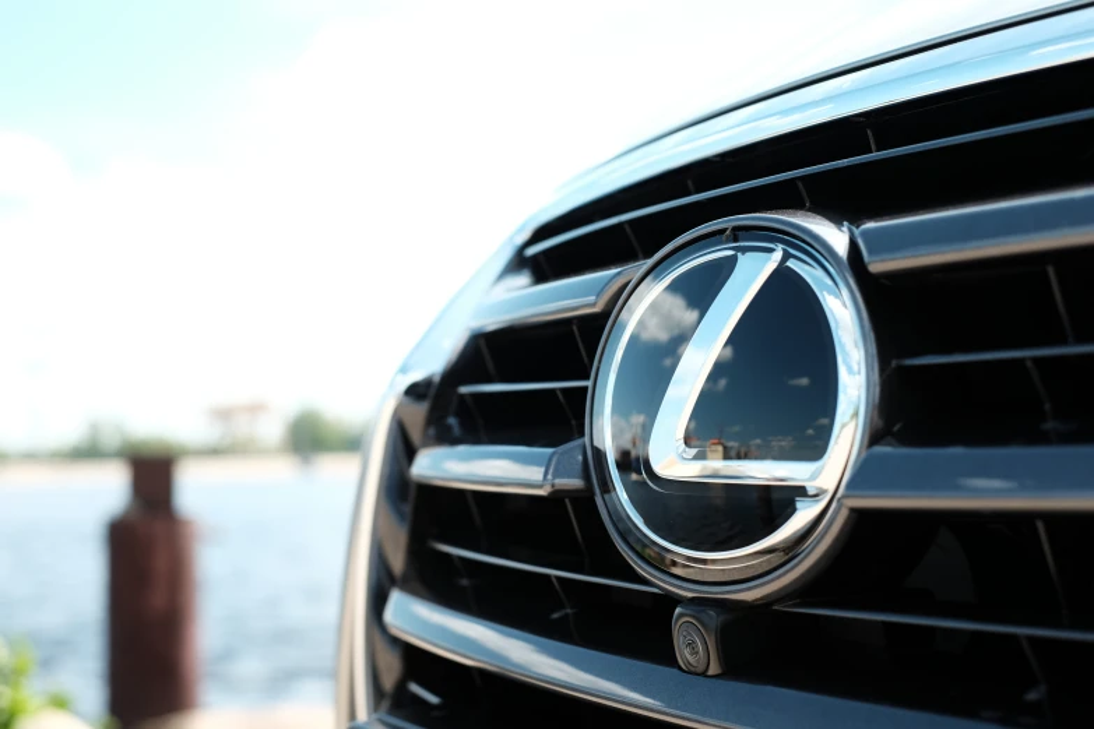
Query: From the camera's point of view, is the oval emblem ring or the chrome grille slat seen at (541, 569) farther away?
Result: The chrome grille slat is further away.
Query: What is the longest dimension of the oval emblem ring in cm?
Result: Roughly 17.3cm at its longest.
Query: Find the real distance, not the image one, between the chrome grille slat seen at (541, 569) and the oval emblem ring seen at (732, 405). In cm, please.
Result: 16.8cm
